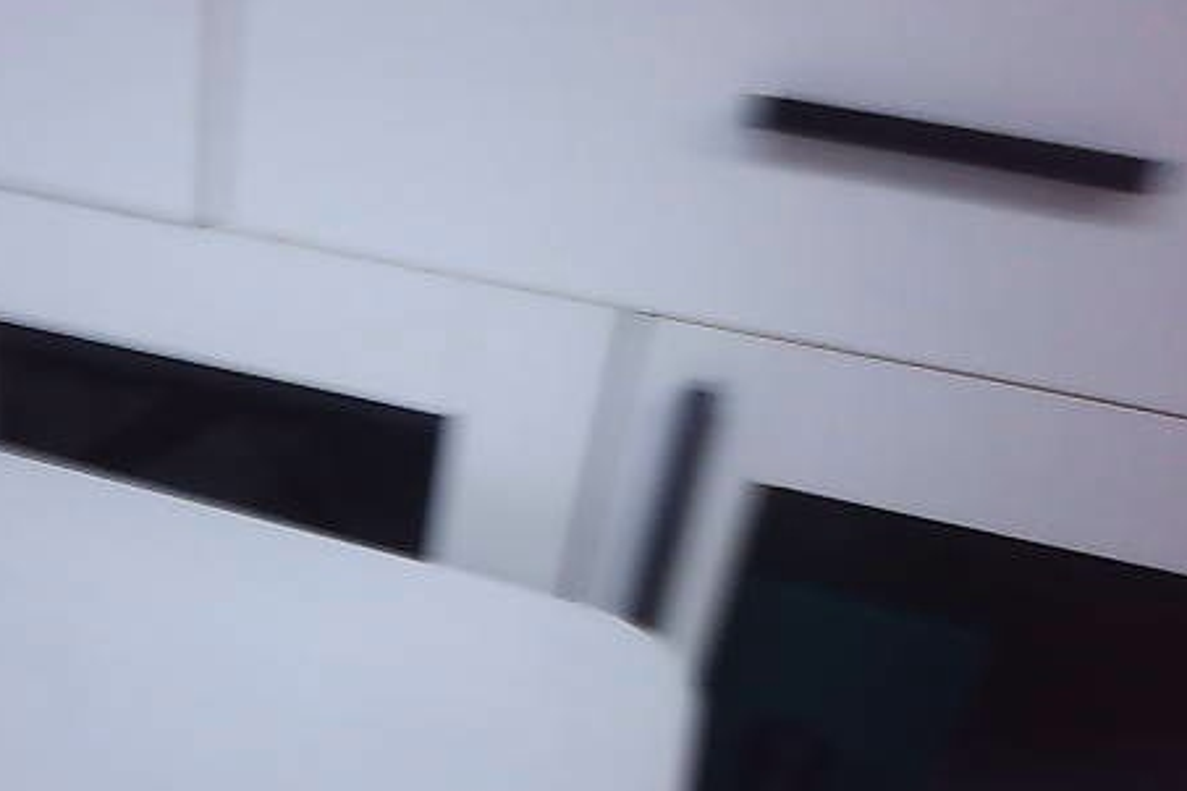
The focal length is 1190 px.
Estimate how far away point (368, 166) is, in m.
0.528
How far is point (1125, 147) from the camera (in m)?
0.451
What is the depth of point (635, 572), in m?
0.586
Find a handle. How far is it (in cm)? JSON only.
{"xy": [1099, 168], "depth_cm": 44.5}
